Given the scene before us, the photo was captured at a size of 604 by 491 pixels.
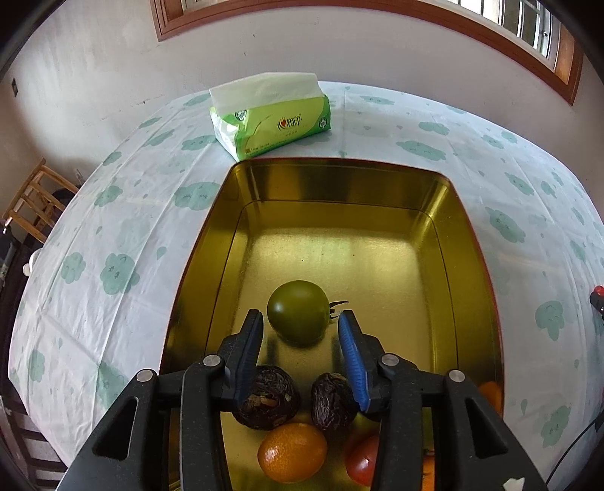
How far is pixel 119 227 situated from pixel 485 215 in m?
0.418

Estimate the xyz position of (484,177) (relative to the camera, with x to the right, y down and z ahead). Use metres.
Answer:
(0.250, -0.108, 0.230)

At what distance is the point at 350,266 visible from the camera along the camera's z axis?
0.557 feet

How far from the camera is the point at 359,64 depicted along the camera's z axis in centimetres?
49.9

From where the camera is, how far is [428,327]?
14.1 centimetres

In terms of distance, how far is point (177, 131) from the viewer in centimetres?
32.8

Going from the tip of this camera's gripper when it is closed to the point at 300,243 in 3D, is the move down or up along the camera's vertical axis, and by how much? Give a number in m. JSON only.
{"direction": "up", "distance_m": 0.045}

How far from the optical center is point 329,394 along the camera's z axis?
3.84 inches

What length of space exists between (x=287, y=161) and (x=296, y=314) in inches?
4.47

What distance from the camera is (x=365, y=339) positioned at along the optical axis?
90mm

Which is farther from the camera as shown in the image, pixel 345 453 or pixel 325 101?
pixel 325 101

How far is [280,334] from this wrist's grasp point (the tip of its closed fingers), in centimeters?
1.5

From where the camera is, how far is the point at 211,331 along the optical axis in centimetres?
14.6

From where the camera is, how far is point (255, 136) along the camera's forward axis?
0.748 ft

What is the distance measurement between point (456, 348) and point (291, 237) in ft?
0.503

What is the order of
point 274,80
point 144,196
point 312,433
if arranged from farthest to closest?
point 144,196 → point 274,80 → point 312,433

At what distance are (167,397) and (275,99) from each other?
0.273 meters

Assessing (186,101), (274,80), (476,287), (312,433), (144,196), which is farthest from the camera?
(186,101)

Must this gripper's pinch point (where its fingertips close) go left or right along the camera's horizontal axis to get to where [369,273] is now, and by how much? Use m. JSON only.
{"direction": "right", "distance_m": 0.051}

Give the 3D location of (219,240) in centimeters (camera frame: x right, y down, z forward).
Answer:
(-5.7, -1.1, 15.6)

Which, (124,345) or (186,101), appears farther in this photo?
(186,101)

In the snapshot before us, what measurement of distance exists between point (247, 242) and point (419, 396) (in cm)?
16.1

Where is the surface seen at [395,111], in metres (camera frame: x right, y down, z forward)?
(0.164, -0.251, 0.323)

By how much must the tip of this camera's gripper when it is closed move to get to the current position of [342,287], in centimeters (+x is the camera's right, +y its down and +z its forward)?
(3.0, -1.3, 3.1)

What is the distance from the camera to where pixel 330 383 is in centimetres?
10.3

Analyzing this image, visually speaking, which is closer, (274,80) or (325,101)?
(274,80)

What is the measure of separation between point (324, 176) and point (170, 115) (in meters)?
0.449
